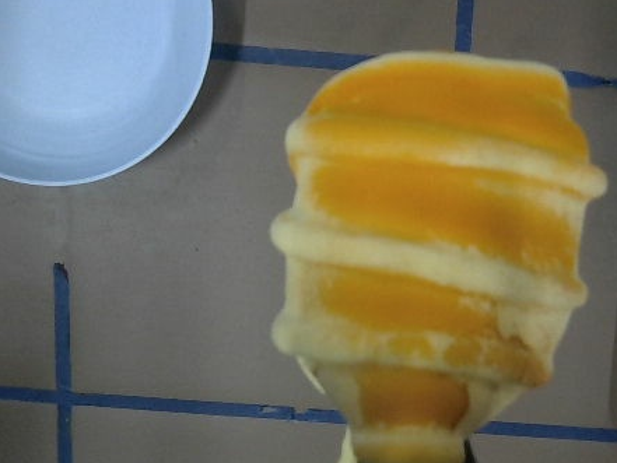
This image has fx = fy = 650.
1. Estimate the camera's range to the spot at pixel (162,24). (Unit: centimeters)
39.4 centimeters
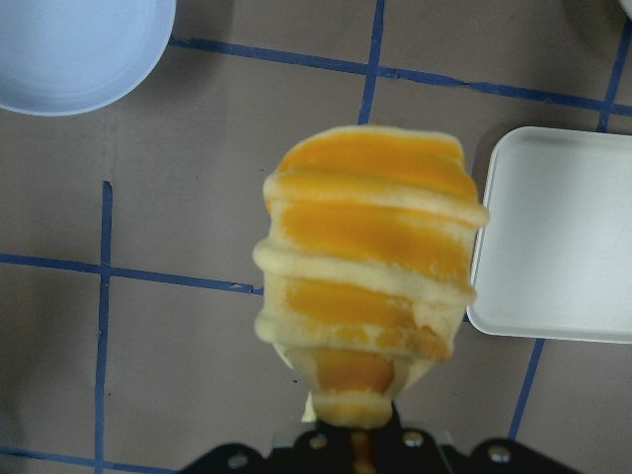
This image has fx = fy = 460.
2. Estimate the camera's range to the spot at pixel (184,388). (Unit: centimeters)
52.2 centimeters
